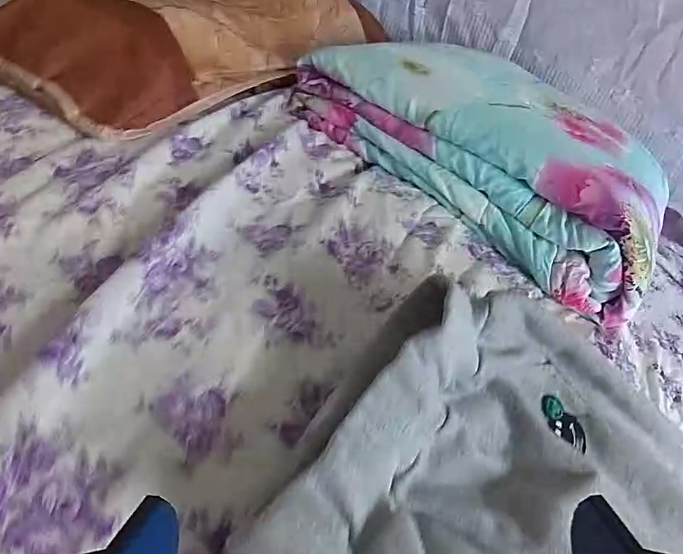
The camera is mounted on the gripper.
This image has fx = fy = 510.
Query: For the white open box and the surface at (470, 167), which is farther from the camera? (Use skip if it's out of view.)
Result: skip
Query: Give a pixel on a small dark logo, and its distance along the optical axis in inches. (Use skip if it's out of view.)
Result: (562, 422), 12.2 in
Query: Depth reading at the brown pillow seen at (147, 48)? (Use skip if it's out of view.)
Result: 17.3 in.
